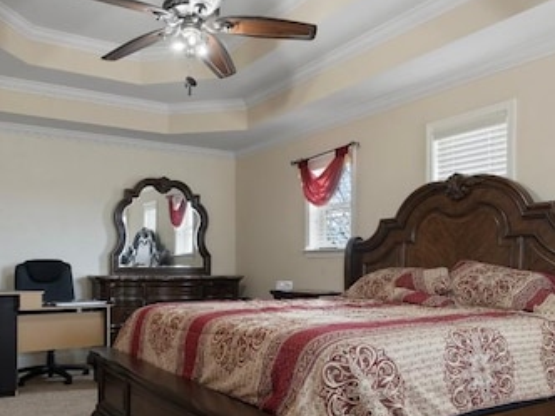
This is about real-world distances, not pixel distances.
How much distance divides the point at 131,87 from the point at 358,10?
7.89 feet

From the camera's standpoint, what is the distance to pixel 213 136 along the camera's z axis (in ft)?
19.7

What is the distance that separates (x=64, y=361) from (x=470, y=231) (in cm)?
419

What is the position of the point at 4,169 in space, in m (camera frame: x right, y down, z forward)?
(-2.82, -0.40, 5.32)

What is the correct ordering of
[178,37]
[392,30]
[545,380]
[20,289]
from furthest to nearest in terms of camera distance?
[20,289] > [392,30] > [178,37] > [545,380]

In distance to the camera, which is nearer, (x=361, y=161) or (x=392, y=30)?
(x=392, y=30)

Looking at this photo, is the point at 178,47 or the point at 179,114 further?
the point at 179,114

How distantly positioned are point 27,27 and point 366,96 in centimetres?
289

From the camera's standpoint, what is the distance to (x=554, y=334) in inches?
114

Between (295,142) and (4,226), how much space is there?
3.20m

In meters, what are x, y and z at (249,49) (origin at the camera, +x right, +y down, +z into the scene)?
(-0.26, -1.38, 4.85)

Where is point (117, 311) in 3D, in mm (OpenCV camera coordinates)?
(-1674, 1084, 5372)

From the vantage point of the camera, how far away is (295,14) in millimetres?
4223

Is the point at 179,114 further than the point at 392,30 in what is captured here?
Yes

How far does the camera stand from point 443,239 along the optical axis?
4.16 m

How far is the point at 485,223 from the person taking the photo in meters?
3.92

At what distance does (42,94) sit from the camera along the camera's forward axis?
5.15 m

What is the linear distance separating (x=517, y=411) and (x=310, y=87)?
126 inches

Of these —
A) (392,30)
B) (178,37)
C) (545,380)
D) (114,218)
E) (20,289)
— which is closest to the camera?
(545,380)

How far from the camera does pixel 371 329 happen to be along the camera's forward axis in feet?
7.59

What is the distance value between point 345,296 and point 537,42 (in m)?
2.17

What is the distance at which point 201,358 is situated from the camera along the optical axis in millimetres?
2568

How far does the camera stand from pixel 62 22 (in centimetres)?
437
